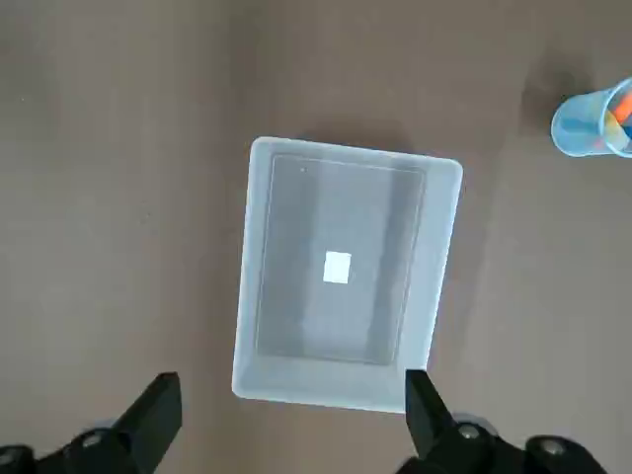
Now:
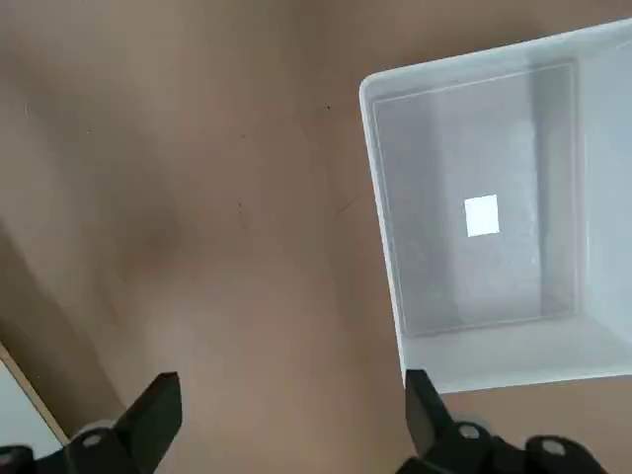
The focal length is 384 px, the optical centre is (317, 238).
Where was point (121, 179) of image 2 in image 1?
[44, 149]
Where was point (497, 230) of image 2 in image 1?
[345, 282]
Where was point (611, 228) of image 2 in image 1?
[420, 301]
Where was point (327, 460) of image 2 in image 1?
hidden
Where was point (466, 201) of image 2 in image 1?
[327, 253]
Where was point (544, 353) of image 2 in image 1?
[352, 386]
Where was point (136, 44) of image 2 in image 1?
[95, 45]
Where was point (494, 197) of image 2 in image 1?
[349, 255]
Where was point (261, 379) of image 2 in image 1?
[119, 359]
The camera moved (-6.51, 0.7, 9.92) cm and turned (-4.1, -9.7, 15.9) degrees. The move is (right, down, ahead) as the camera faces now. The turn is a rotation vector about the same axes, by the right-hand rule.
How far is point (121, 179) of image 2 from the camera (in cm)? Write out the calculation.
In image 1: (44, 149)
Lens distortion: small
With the camera's turn undone = (44, 149) rotated by (4.1, 9.7, -15.9) degrees = (113, 194)
Disparity in y = 194 − 179 = 15 px
Pixels from centre = 194 − 238 = -44 px
Depth = (focal length × move down − pixels from centre × move ahead) ÷ disparity = (384 × 0.7 − (-44) × 9.92) ÷ 15 = (268.8 − (-436.48)) ÷ 15 = 705.28 ÷ 15 = 47.0 cm
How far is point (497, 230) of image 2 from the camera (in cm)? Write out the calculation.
In image 1: (345, 282)
Lens distortion: small
With the camera's turn undone = (345, 282) rotated by (4.1, 9.7, -15.9) degrees = (418, 237)
Disparity in x = 418 − 497 = -79 px
Pixels from centre = 418 − 317 = 101 px
Depth = (focal length × move right − pixels from centre × move ahead) ÷ disparity = (384 × (-6.51) − 101 × 9.92) ÷ (-79) = (-2499.84 − 1001.92) ÷ (-79) = -3501.76 ÷ (-79) = 44.3 cm
